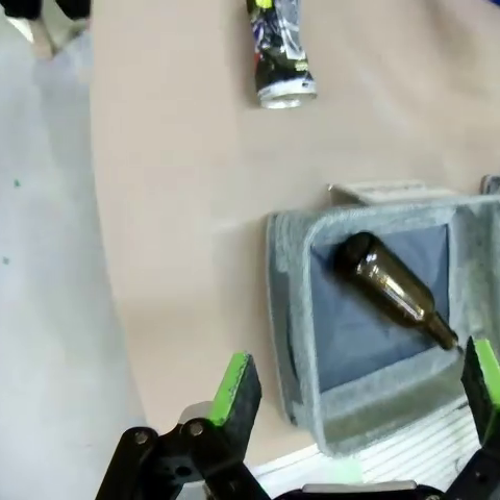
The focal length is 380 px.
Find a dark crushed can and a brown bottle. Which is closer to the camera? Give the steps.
Dark crushed can: pixel (277, 51), depth ≈ 30.5 cm
Brown bottle: pixel (394, 292), depth ≈ 36.7 cm
Comparison: 30.5 < 36.7
Answer: dark crushed can
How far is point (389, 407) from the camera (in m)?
0.390
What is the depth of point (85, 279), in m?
1.019
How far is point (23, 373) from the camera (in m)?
0.928
